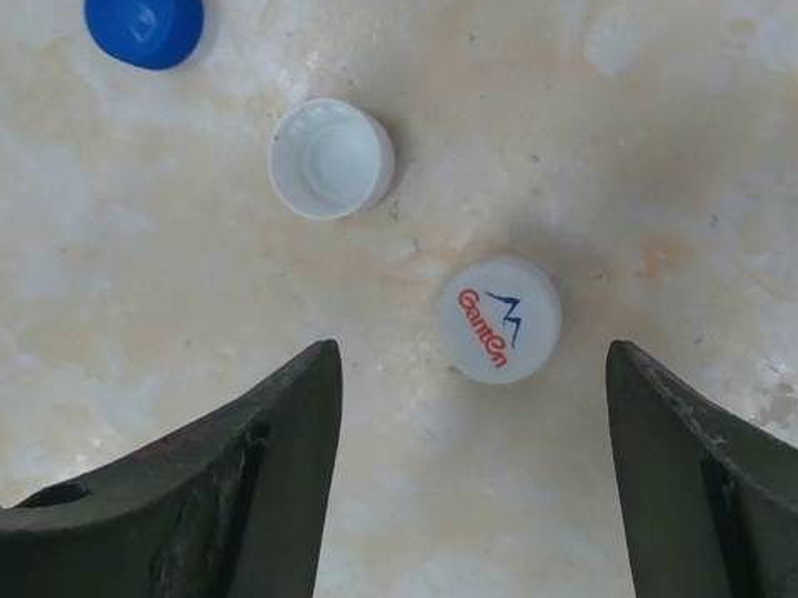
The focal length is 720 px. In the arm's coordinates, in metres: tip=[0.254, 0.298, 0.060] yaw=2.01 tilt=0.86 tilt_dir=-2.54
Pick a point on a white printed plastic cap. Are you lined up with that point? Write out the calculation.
White printed plastic cap: at (500, 318)
Spot straight below the gripper: (501, 334)
Offset right in the image ≈ -0.001 m
Offset up in the image ≈ 0.004 m
Image right, in the arm's axes = (cos(yaw), sin(yaw)) = (cos(2.01), sin(2.01)) = (-0.425, 0.905)
Image up, in the arm's axes = (-sin(yaw), cos(yaw)) = (-0.905, -0.425)
Move = offset right · image right + offset up · image up = -0.001 · (-0.425, 0.905) + 0.004 · (-0.905, -0.425) = (-0.003, -0.003) m
New position = tip + move = (0.254, 0.298) + (-0.003, -0.003) = (0.251, 0.295) m
Distance to move = √((-0.003)² + (-0.003)²) = 0.004 m
Lined up (within 0.02 m)? 0.004 < 0.02, so yes
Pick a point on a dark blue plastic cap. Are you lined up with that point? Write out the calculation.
Dark blue plastic cap: at (144, 10)
Spot straight below the gripper: (501, 334)
Offset right in the image ≈ -0.097 m
Offset up in the image ≈ 0.085 m
Image right, in the arm's axes = (cos(yaw), sin(yaw)) = (cos(2.01), sin(2.01)) = (-0.425, 0.905)
Image up, in the arm's axes = (-sin(yaw), cos(yaw)) = (-0.905, -0.425)
Move = offset right · image right + offset up · image up = -0.097 · (-0.425, 0.905) + 0.085 · (-0.905, -0.425) = (-0.036, -0.124) m
New position = tip + move = (0.254, 0.298) + (-0.036, -0.124) = (0.218, 0.174) m
Distance to move = √((-0.036)² + (-0.124)²) = 0.129 m
Lined up (within 0.02 m)? 0.129 ≥ 0.02, so no
